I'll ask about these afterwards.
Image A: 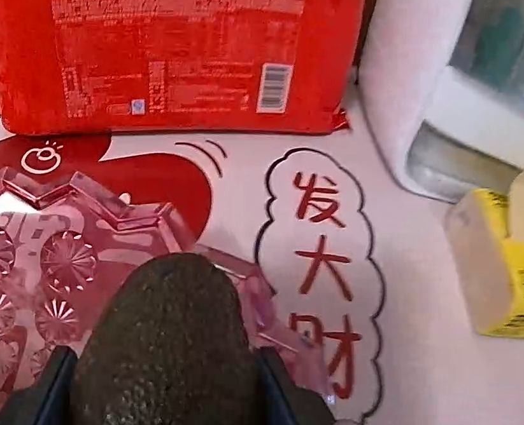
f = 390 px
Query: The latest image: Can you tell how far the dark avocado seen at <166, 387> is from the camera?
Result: 0.082 m
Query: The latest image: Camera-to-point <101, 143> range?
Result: 0.275 m
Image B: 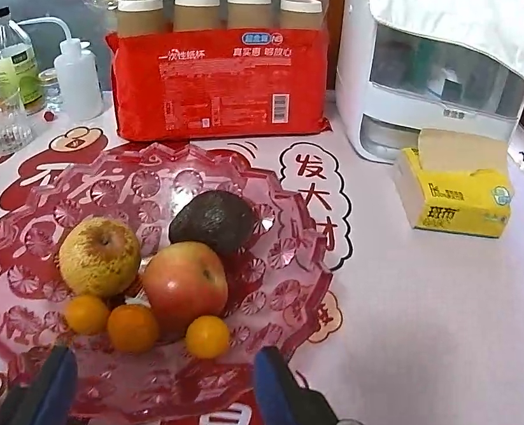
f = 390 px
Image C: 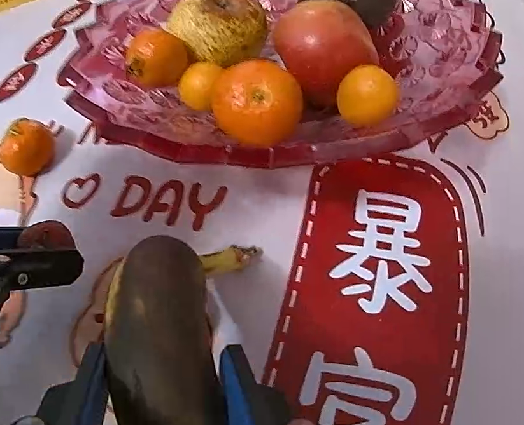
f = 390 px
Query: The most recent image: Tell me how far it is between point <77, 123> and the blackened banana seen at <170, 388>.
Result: 0.254 m
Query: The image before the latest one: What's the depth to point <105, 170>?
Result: 0.360 m
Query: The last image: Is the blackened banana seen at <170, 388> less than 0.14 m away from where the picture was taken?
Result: yes
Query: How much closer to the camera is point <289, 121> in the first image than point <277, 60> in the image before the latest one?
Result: 0.155 m
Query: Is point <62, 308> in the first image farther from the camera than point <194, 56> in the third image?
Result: no
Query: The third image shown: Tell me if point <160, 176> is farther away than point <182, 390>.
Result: yes
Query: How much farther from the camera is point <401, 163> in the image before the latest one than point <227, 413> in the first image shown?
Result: 0.378 m
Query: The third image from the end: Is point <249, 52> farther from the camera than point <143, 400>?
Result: yes
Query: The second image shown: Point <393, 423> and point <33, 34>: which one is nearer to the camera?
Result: point <393, 423>
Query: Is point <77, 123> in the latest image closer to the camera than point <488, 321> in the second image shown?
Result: yes
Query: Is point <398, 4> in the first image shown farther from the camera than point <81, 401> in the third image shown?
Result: yes
